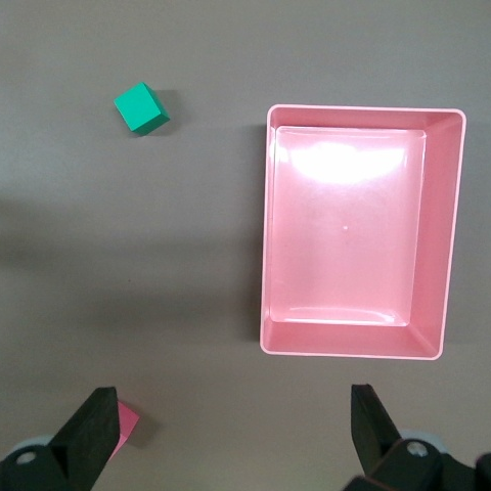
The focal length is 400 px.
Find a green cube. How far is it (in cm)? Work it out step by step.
Pixel: (143, 113)
Edge pixels: (129, 89), (153, 129)
Apparent size = √((153 − 129)² + (129 − 89)²) = 47 px
Actual size ≈ 6.1 cm
Distance from the camera = focal length × actual size / apparent size = 400 × 6.1 / 47 = 51.9 cm
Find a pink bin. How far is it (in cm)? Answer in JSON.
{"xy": [362, 179], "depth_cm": 58.9}
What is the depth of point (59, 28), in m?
0.57
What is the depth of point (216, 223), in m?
0.61
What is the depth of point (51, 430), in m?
0.67
